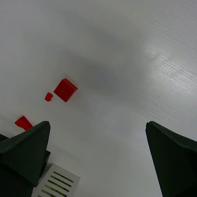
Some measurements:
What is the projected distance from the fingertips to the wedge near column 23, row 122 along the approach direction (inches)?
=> 4.4 inches
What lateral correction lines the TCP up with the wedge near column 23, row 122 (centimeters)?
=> left: 16.3 centimeters
